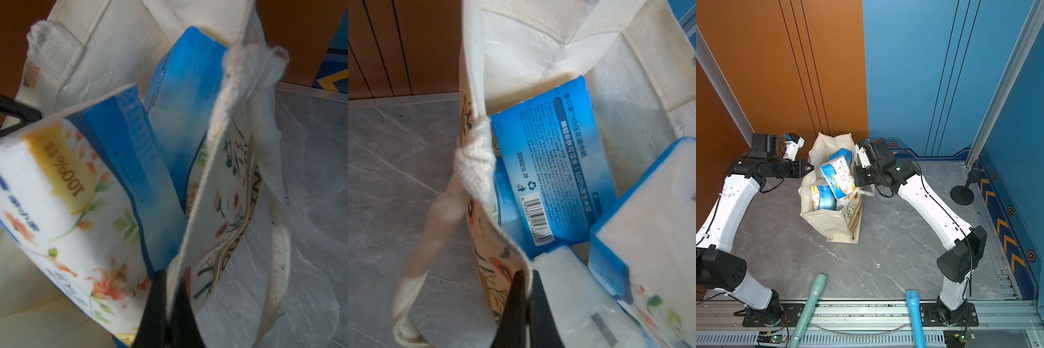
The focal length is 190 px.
What is the depth value of the barcode located at (537,219)? Reply in plain English.
The depth is 186 millimetres.
Identify whichever of point (571,231) and point (397,192) lies farther from the camera. Reply in plain English.
point (397,192)
Is point (537,158) or point (474,278) the nearer one? Reply in plain English.
The closer one is point (537,158).
